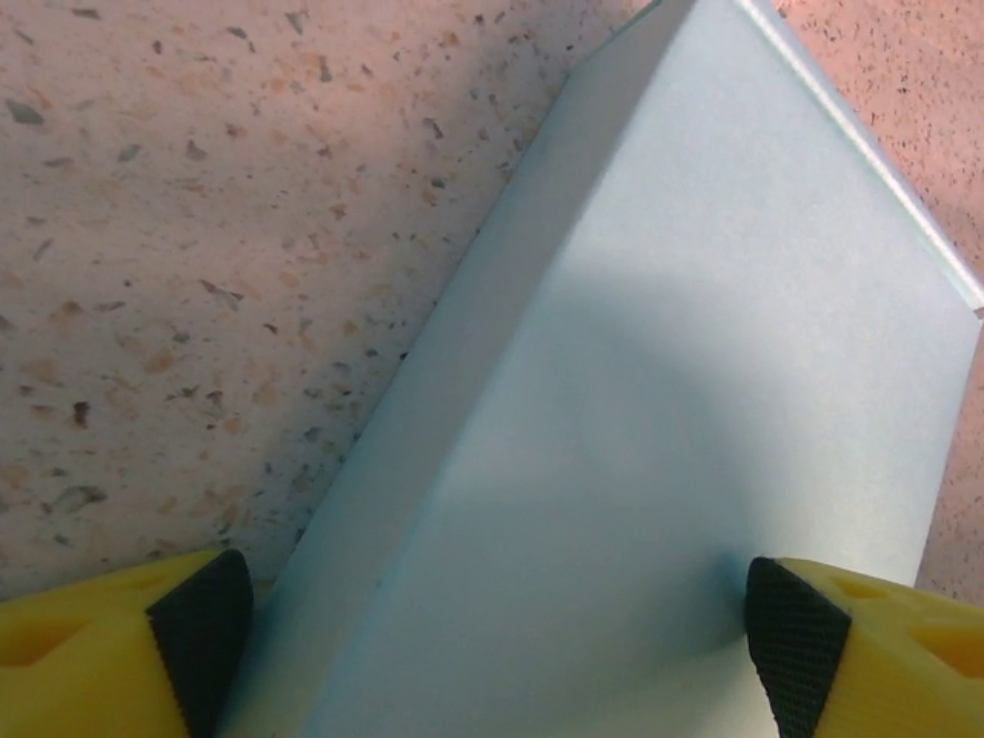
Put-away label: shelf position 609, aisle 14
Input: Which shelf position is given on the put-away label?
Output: Shelf position 609
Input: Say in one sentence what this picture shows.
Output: A close view of a pale, plain box-shaped object on a speckled surface, with gripper fingers at the bottom corners.
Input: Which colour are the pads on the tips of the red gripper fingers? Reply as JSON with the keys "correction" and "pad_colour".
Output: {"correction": "The gripper fingers are yellow, not red.", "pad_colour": "black"}
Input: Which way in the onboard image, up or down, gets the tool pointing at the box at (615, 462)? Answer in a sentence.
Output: To aim directly at the box at (615, 462), the end effector must shift, in its own camera frame, up.
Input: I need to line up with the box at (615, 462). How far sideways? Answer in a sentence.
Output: Relative to the jaws, the side-to-side position of the box at (615, 462) is 0.6 inches right.
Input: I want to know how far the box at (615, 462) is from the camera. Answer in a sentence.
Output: The distance from the camera to the box at (615, 462) is 3.3 inches.
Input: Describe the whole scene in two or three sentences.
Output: A pale bluish-white box-like object lies at an angle on a speckled, stone-like surface. Two yellow gripper fingers with dark textured pads reach in from the lower left and lower right. Soft shadows fall across the plain face of the object.
